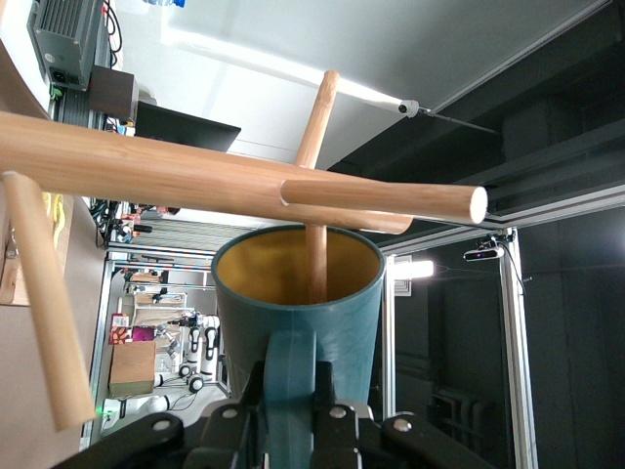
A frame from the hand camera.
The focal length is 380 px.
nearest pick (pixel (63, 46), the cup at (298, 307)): cup at (298, 307)
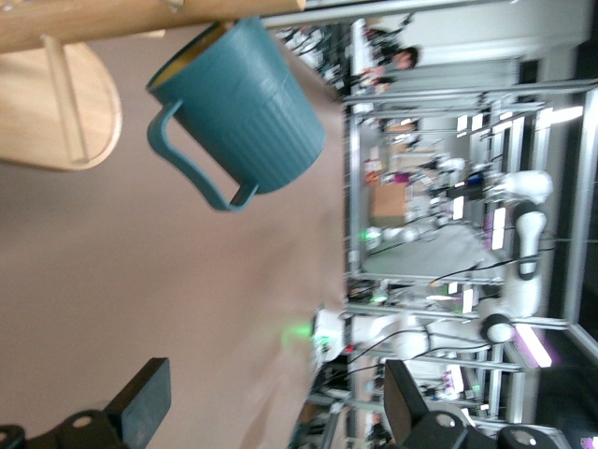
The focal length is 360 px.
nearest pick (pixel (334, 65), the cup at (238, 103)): cup at (238, 103)
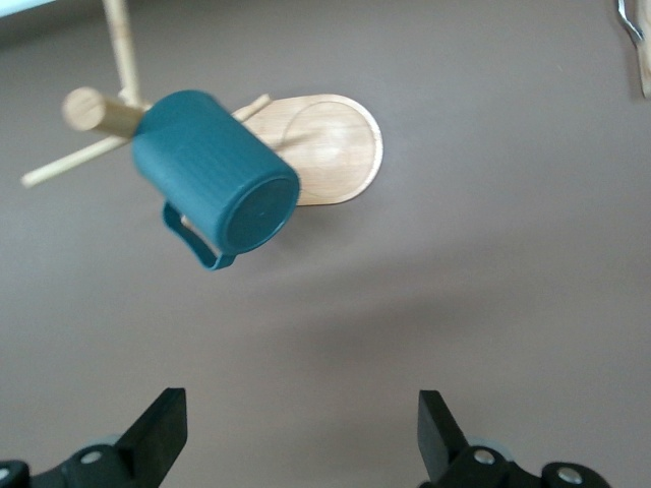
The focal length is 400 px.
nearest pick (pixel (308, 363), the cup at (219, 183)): cup at (219, 183)
